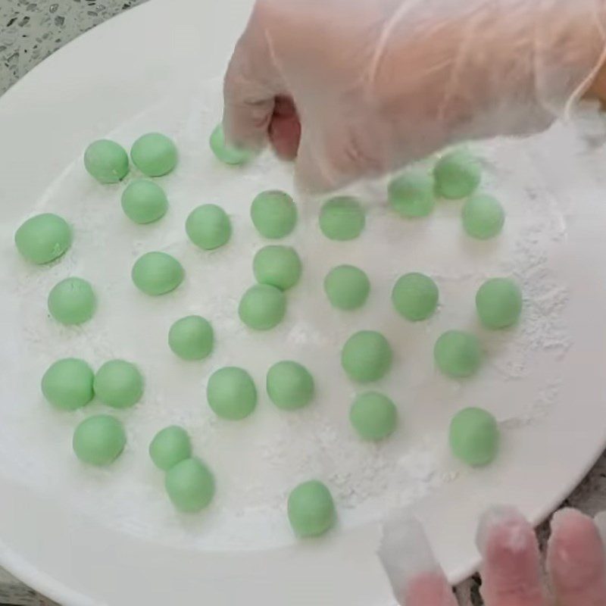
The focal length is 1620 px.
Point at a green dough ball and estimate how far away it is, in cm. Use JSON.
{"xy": [474, 436], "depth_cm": 61.0}
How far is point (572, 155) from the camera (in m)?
0.694
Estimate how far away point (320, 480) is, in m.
0.627
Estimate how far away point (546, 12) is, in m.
0.534
